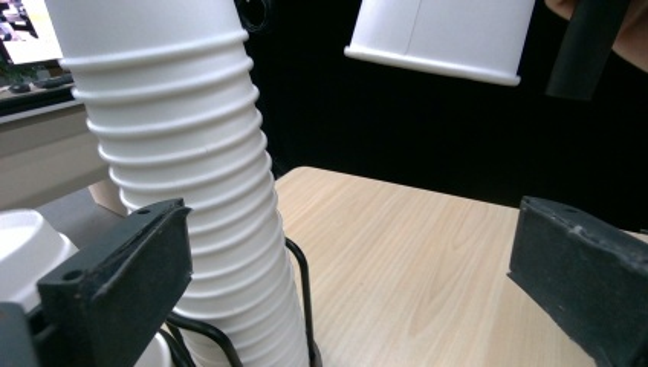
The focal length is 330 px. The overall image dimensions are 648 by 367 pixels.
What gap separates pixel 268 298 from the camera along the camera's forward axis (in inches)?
8.32

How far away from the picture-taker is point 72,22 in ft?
0.427

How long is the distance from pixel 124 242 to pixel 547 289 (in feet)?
0.317

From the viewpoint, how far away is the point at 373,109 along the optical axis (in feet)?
2.757

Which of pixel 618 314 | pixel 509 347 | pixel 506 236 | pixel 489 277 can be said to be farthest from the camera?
pixel 506 236

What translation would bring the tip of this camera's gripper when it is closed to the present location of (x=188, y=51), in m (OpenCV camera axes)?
(-0.066, -0.063, 0.024)

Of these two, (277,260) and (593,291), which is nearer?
(593,291)

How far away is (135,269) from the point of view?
65 millimetres

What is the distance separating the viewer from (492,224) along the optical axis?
1.501ft

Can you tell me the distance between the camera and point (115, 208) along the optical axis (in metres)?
1.799

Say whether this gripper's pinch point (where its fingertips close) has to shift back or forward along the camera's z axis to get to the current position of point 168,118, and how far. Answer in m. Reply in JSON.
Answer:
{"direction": "forward", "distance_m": 0.032}

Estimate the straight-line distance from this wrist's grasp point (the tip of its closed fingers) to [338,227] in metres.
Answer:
0.377

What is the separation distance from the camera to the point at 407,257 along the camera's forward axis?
41.4 cm

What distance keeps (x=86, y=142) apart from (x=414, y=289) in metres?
1.587

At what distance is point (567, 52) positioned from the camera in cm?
18.4

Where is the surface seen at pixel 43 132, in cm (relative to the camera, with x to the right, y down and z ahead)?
(-111.6, -20.6, 130.8)

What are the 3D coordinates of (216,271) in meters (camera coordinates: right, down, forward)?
(-0.060, 0.049, 0.184)

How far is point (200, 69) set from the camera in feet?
0.472

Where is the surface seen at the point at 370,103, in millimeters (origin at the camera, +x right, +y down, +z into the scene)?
(117, -204, 840)

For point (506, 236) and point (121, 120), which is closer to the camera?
point (121, 120)

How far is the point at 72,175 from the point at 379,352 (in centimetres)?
160.7

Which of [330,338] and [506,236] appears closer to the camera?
[330,338]

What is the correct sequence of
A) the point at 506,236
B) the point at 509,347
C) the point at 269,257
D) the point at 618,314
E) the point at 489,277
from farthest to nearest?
the point at 506,236 > the point at 489,277 > the point at 509,347 > the point at 269,257 > the point at 618,314

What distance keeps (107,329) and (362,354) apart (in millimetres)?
291

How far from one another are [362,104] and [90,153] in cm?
128.6

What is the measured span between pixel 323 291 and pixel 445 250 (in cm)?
16.5

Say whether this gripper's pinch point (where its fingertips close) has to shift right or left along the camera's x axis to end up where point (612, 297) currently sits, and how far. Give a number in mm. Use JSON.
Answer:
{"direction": "right", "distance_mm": 47}
